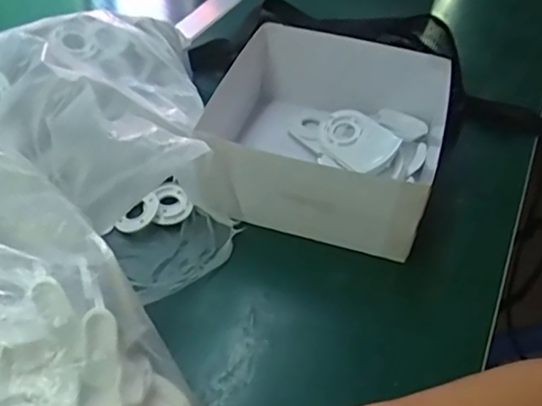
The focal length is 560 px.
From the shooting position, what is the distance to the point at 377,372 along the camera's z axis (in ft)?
1.408

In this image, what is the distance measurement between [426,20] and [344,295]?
392 millimetres

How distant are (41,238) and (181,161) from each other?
11.5cm

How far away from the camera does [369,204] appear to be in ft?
1.526

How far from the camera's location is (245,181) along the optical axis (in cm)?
48.9

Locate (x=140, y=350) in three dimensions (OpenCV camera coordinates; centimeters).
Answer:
(-9.0, 10.2, 38.6)

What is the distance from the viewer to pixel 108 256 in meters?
0.385

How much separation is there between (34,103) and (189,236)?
0.555 feet

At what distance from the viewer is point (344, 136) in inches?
22.28

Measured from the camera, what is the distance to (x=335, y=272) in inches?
19.71

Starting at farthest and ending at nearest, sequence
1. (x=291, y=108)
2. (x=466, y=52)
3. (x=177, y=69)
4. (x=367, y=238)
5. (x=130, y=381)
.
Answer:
1. (x=466, y=52)
2. (x=291, y=108)
3. (x=177, y=69)
4. (x=367, y=238)
5. (x=130, y=381)

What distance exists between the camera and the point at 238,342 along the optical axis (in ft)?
1.418

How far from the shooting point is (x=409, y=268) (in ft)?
1.634

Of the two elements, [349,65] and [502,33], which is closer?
[349,65]

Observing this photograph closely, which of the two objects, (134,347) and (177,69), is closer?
(134,347)

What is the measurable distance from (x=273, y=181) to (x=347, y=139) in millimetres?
118

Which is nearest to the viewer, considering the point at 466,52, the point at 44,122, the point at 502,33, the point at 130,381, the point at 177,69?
the point at 130,381

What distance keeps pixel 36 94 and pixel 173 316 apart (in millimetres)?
210

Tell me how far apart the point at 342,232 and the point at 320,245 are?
2.8cm

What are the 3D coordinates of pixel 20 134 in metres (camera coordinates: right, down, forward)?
(-0.207, -0.057, 0.466)

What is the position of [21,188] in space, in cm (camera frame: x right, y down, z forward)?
(-19.0, -1.1, 42.8)

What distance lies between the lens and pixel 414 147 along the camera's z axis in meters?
0.583

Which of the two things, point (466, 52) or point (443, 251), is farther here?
point (466, 52)
